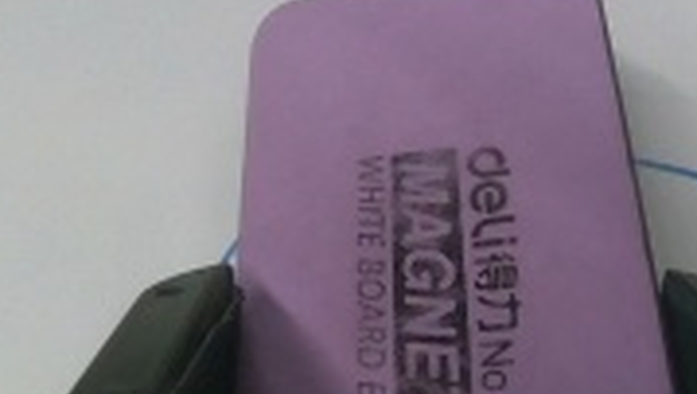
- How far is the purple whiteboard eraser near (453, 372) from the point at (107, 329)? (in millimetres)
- 82 mm
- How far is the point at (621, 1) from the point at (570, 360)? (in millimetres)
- 94 mm
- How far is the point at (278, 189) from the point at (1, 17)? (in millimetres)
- 128 mm
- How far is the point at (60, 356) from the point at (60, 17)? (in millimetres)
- 83 mm
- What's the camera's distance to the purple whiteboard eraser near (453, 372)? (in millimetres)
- 82 mm
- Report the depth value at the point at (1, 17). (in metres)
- 0.198 m
